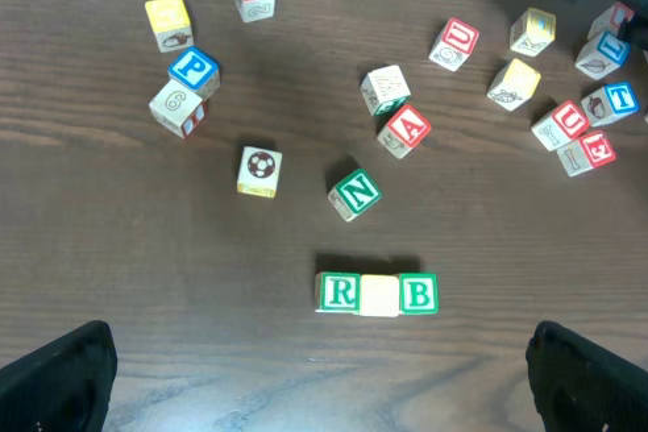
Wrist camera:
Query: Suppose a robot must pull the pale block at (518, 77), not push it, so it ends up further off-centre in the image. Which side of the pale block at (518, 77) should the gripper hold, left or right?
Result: right
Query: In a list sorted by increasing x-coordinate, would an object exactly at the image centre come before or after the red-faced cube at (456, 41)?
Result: before
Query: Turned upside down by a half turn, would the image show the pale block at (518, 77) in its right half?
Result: no
